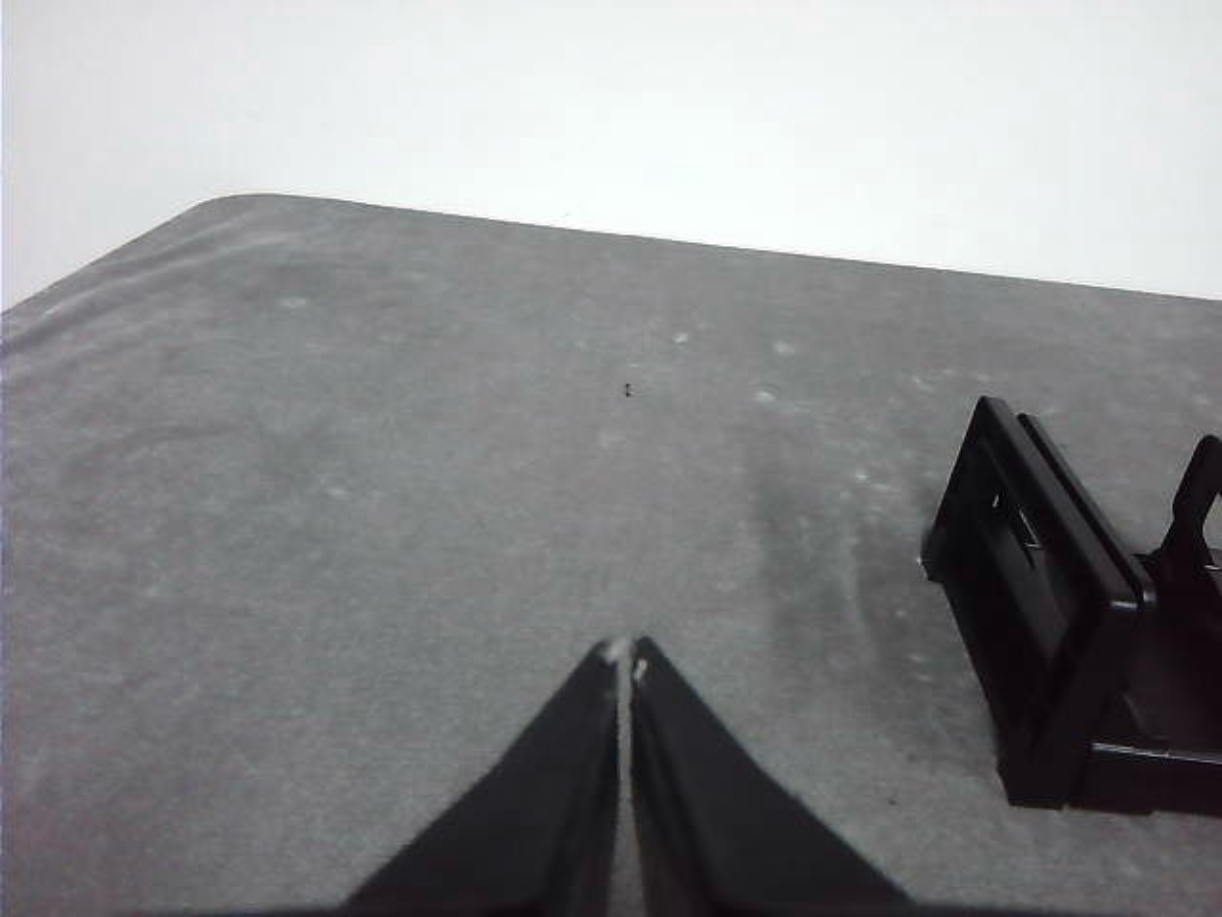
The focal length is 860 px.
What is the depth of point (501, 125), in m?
0.660
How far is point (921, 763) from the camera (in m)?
0.270
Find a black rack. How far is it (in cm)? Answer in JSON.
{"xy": [1093, 639], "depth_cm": 22.7}
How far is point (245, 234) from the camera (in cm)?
63.1
